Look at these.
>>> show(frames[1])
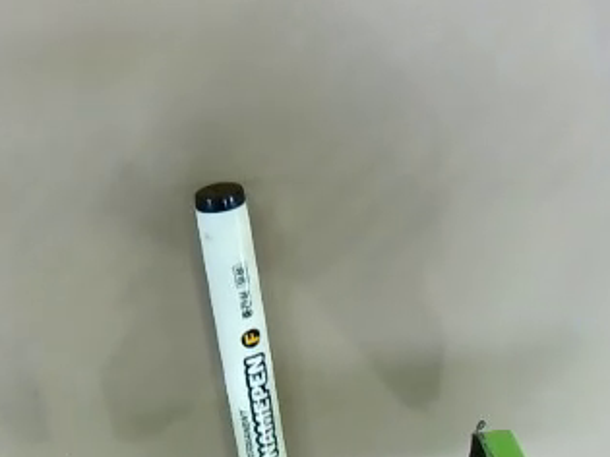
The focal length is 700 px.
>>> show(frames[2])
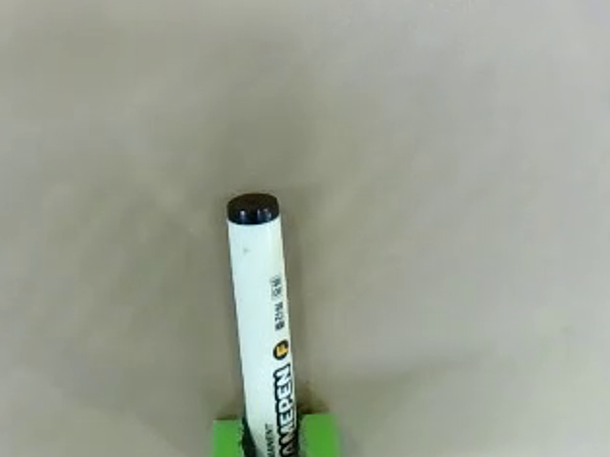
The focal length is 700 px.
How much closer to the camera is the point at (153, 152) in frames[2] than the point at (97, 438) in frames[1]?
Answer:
2.7 cm.
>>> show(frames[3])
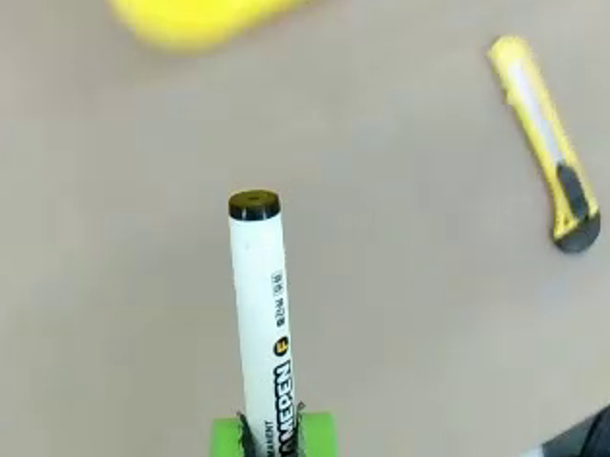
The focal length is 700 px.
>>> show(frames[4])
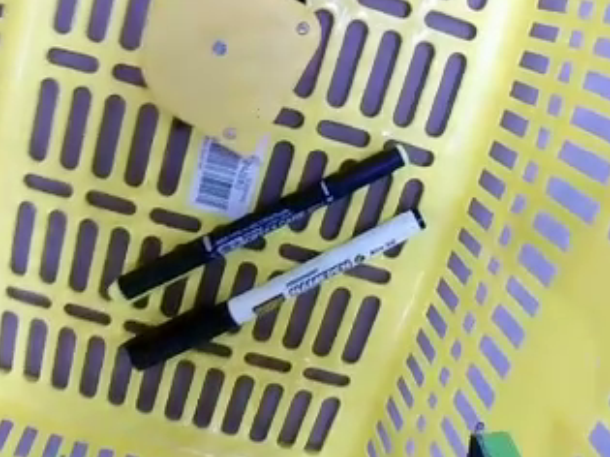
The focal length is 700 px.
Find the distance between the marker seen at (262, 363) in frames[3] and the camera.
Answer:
13.0 cm.
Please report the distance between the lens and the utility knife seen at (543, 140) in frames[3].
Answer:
43.2 cm.
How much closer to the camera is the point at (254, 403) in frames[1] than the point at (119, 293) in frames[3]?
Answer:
28.1 cm.
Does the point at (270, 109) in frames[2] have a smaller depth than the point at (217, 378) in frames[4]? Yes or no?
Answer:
Yes.
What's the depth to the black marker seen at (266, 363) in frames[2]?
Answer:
14.0 cm.
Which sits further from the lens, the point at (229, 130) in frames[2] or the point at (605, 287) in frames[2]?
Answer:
The point at (605, 287) in frames[2].
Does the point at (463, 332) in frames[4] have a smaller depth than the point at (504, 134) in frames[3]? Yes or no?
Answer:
Yes.
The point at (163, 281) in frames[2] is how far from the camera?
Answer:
14.0 cm.
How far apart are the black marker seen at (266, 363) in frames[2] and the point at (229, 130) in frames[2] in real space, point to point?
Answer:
4.7 cm.
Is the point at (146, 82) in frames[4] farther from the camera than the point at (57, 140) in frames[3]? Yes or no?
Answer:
No.
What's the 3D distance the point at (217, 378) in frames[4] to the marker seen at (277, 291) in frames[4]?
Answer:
5.6 cm.
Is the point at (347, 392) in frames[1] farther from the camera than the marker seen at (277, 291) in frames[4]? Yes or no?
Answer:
No.
